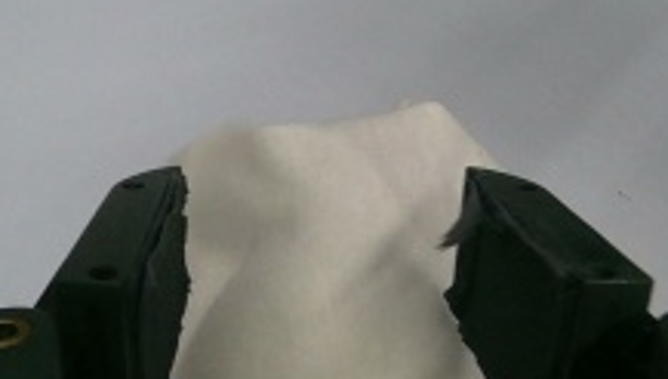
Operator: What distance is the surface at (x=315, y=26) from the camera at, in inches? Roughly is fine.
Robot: Approx. 10 in
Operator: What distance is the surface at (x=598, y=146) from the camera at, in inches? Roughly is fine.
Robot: Approx. 10 in
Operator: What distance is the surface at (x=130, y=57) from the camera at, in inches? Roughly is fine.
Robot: Approx. 9 in
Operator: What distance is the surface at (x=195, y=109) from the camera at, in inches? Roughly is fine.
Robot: Approx. 8 in
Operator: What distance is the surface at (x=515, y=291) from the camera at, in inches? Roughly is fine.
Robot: Approx. 3 in
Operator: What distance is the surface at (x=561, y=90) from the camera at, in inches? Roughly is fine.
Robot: Approx. 10 in
